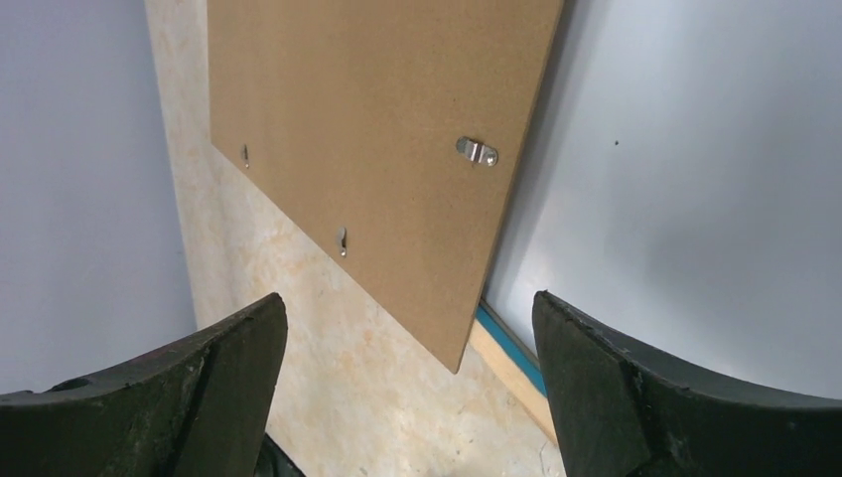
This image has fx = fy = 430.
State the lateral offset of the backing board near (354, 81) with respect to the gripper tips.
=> My estimate is 34mm to the left.
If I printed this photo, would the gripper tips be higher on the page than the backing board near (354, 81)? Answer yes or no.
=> No.
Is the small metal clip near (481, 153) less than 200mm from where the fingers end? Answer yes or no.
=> yes
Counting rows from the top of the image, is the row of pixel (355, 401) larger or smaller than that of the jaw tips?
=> The row number is larger for pixel (355, 401).
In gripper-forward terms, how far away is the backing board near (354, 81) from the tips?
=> The backing board near (354, 81): 150mm.
